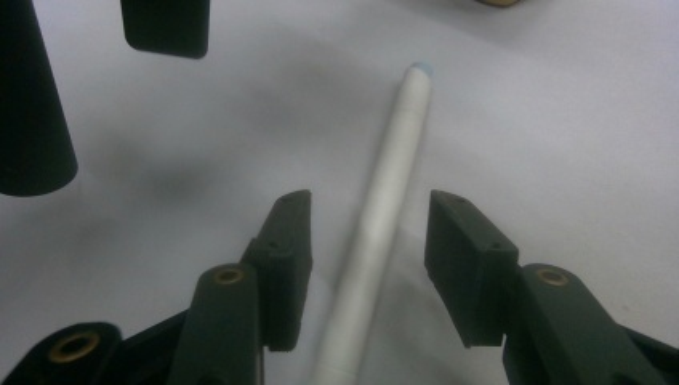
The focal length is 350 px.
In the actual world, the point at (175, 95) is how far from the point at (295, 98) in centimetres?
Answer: It comes to 5.6 centimetres.
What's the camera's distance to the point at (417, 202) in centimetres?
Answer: Looks like 12.3 centimetres.
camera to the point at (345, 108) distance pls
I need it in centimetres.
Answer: Looks like 14.5 centimetres.
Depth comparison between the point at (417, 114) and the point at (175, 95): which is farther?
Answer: The point at (175, 95) is the more distant one.
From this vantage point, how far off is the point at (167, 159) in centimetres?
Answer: Estimated at 14.1 centimetres.
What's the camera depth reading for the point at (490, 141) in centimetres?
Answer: It's about 13.2 centimetres away.
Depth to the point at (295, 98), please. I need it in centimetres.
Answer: 15.0 centimetres from the camera.
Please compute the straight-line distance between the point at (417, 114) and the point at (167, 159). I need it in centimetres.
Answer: 10.1 centimetres or so.
